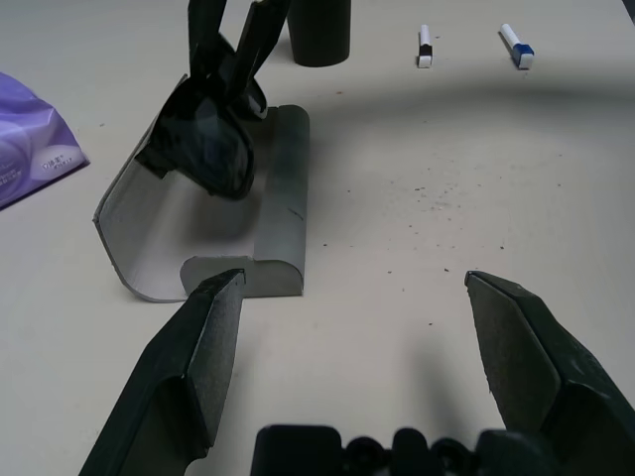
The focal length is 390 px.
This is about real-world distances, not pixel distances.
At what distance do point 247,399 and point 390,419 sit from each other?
0.055 m

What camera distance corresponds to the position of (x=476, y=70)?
350 millimetres

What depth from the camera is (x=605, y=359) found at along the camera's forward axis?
0.148m

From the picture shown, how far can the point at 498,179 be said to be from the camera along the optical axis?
9.20 inches

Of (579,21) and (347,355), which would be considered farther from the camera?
(579,21)

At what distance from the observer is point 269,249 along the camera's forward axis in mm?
174

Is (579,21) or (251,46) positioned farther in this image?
(579,21)

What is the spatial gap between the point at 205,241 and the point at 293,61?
275mm

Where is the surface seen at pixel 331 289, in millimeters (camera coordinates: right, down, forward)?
(6, 23, 186)

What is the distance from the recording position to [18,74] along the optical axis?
456mm

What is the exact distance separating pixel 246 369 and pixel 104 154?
23.2 cm

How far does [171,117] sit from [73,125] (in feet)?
0.798

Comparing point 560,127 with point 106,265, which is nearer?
point 106,265

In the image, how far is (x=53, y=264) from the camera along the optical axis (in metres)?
0.215

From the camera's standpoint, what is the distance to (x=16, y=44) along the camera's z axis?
0.554 m

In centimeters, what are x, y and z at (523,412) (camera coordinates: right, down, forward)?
(4.5, 3.7, 8.4)

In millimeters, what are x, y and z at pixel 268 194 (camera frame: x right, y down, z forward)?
(-26, -24, 202)

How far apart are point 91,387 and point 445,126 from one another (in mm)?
269

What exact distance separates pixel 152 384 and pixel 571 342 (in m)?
0.085

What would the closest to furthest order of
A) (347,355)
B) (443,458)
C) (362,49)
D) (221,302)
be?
(443,458) → (221,302) → (347,355) → (362,49)

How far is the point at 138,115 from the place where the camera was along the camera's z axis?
0.345m

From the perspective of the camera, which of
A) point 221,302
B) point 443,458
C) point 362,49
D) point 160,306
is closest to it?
point 443,458

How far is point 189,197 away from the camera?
0.242 m
